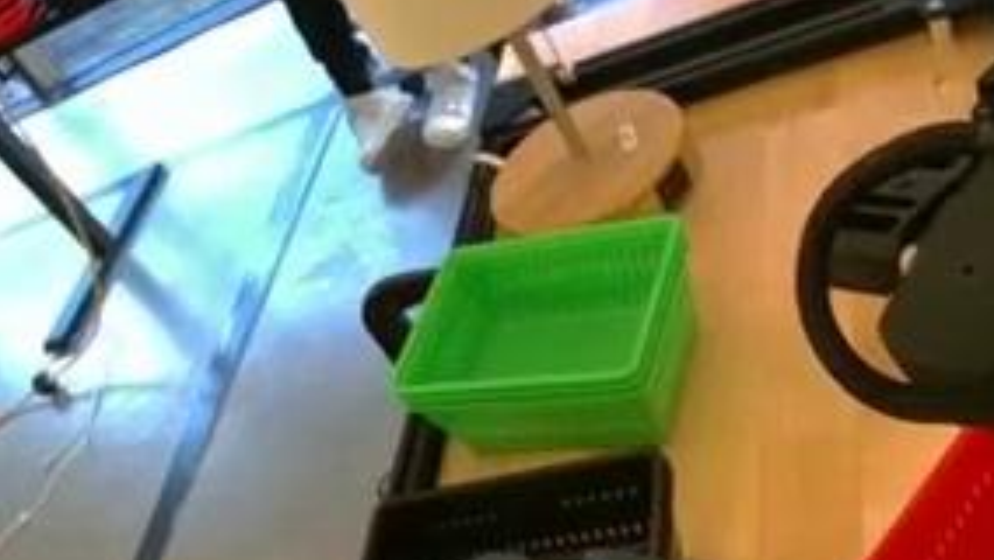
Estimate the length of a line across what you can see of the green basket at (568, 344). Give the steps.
Real span ≈ 16.5 cm
Edges: (400, 362), (695, 325)
Apparent span = √((695 - 400)² + (362 - 325)²) = 297 px
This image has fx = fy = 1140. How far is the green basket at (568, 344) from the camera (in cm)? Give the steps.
Depth = focal length · real span / apparent span = 1140 · 16.5 / 297 = 63.3 cm
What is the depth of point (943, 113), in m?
0.68
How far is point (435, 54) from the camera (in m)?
0.66
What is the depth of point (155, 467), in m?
2.46
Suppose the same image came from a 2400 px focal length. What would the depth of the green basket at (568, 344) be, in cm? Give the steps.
Depth = focal length · real span / apparent span = 2400 · 16.5 / 297 = 133.3 cm
